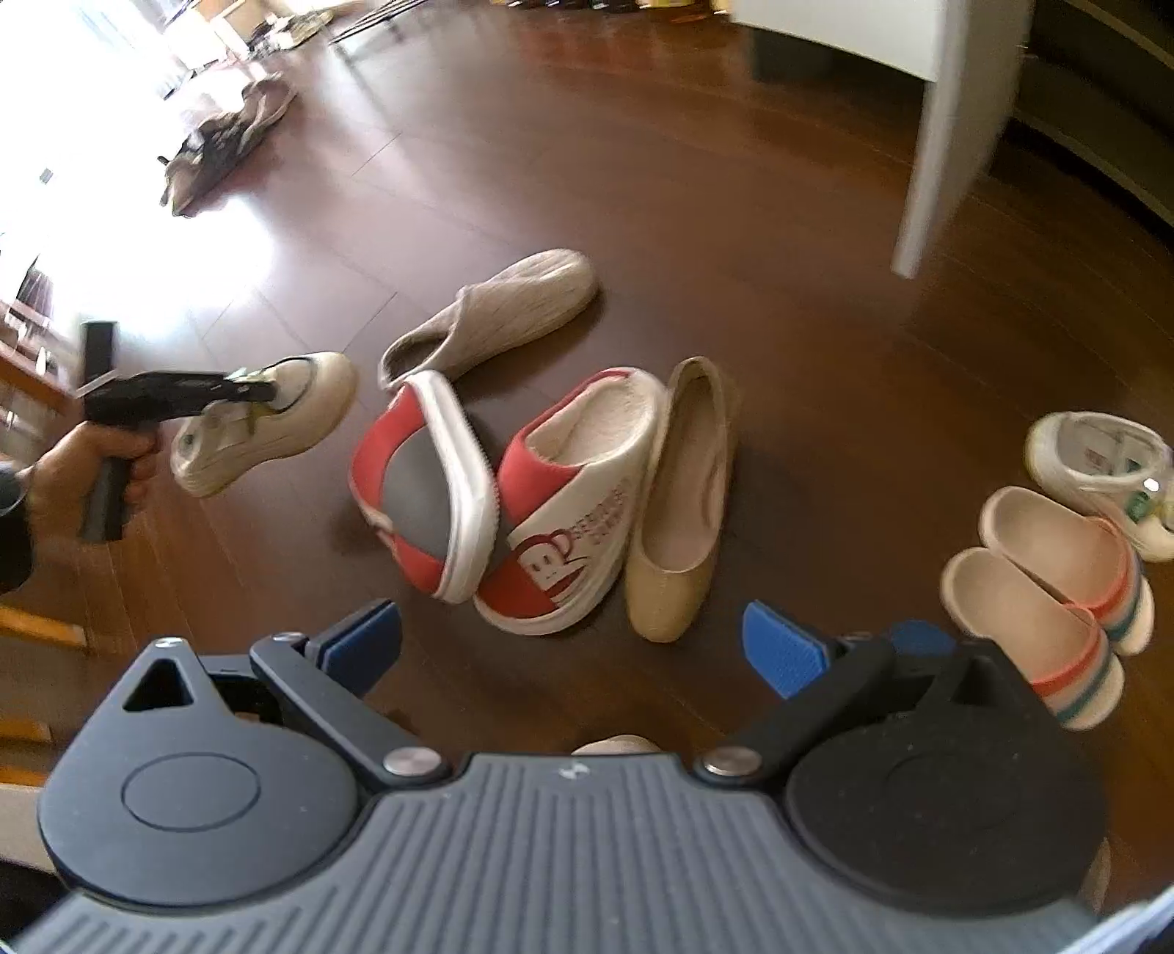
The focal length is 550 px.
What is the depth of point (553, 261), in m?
0.57
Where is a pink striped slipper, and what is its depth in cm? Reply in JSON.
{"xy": [1017, 525], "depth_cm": 36.1}
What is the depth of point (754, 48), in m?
0.64
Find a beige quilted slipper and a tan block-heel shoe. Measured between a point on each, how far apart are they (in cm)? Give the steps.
Beige quilted slipper: pixel (544, 289), depth ≈ 55.2 cm
Tan block-heel shoe: pixel (679, 525), depth ≈ 44.6 cm
Difference across the image ≈ 26.1 cm
Depth difference = 55.2 - 44.6 = 10.6 cm
Distance = √(difference across the image² + depth difference²) = √(26.1² + 10.6²) = 28.2 cm
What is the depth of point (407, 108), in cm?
94.6
